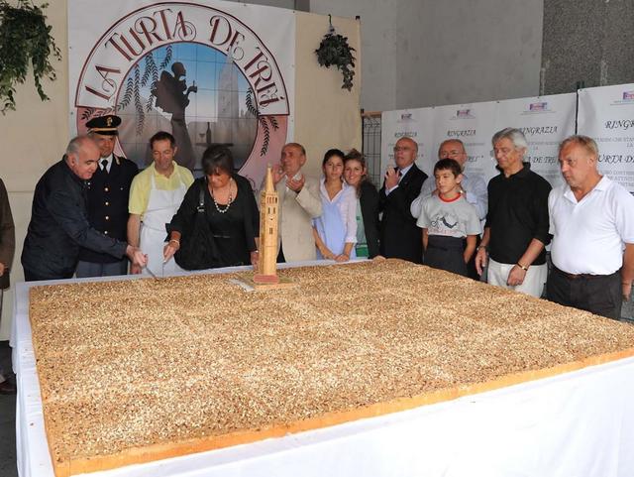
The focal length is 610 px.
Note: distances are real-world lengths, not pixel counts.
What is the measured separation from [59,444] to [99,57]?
3.63 metres

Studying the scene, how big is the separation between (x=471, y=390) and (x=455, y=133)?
11.3 ft

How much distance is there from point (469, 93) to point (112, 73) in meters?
3.16

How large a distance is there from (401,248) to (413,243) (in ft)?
0.26

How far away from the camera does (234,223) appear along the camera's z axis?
297 centimetres

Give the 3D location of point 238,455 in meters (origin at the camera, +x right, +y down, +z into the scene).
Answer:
(-0.14, 0.38, 1.07)

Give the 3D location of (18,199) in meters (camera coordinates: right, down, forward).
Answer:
(-1.91, -0.25, 3.92)

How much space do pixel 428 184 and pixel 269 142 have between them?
4.88 ft

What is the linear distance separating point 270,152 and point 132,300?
113 inches

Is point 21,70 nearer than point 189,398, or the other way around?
point 189,398

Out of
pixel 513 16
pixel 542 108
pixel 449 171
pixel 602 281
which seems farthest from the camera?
pixel 513 16

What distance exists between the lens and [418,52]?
623 cm

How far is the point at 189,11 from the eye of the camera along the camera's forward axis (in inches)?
173

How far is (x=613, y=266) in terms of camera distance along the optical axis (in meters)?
2.58

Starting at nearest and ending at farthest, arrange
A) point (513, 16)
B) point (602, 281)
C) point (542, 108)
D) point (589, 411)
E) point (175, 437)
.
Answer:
point (175, 437), point (589, 411), point (602, 281), point (542, 108), point (513, 16)

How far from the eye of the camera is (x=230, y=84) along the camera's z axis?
4.61 m

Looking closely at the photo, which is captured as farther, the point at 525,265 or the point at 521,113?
the point at 521,113

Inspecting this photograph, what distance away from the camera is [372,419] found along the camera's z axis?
4.01 ft

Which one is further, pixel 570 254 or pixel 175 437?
pixel 570 254

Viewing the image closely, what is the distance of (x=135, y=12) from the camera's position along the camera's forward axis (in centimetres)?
420

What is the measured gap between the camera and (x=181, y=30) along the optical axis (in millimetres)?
4391

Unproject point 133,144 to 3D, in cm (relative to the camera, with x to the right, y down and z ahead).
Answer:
(-130, -67, 434)

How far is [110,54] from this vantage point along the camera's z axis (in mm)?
4160
